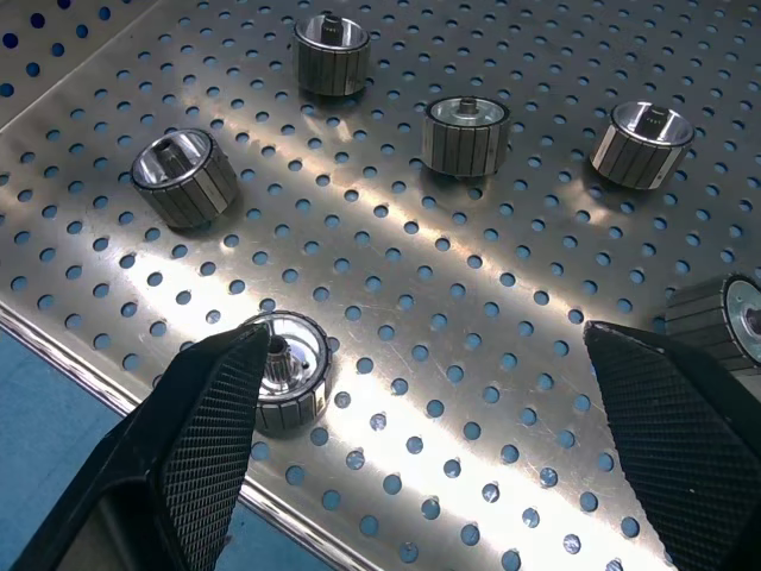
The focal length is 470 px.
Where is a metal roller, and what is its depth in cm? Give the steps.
Location: (183, 175)
Edge pixels: (157, 140), (215, 217)
Apparent span = sqrt((215 - 157)^2 + (217 - 140)^2) = 96 px
Real span ≈ 3.7 cm
Distance from the camera = focal length * real span / apparent span = 470 * 3.7 / 96 = 18.1 cm
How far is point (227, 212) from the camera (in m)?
0.21
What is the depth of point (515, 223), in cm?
21.1
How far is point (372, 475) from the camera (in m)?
0.17
